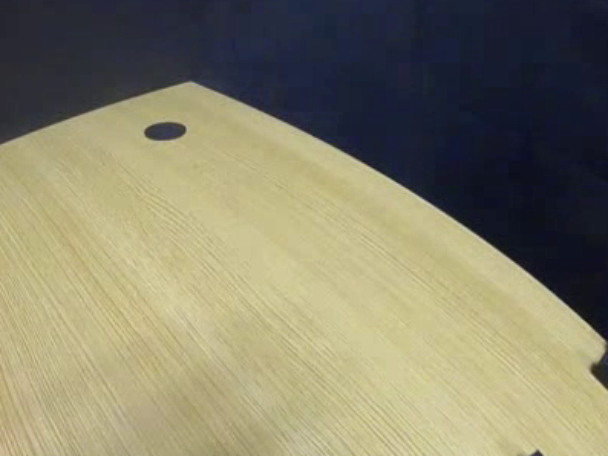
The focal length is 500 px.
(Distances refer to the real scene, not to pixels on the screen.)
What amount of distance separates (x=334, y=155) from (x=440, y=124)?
222 mm

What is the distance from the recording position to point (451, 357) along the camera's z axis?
0.350 m

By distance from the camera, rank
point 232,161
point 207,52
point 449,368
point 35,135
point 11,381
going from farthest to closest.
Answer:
point 207,52, point 35,135, point 232,161, point 449,368, point 11,381

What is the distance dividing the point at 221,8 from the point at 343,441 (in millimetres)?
648

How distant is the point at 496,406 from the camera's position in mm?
320

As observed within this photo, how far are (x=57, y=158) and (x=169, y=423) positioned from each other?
1.363ft

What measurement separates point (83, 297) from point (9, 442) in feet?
0.483

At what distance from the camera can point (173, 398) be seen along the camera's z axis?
289mm

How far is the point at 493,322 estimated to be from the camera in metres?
0.386

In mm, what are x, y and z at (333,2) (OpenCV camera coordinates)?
(76, -353, 623)

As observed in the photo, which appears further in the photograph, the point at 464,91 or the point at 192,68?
the point at 192,68

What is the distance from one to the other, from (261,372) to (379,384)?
0.274ft

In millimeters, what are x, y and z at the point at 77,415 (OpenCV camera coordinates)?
(-139, 135, 264)

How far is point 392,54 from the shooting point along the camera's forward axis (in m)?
0.646

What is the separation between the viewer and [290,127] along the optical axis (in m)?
0.619

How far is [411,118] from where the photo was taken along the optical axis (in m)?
0.701

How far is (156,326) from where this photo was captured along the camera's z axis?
0.336 m

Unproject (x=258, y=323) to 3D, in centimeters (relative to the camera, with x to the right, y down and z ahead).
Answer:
(-3.3, 7.8, 35.1)

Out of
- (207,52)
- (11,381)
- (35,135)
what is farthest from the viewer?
(207,52)

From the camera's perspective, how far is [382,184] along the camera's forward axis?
1.724 ft

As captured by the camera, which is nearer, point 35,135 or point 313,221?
point 313,221

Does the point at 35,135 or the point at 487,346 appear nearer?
the point at 487,346

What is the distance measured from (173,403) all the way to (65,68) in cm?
51.4
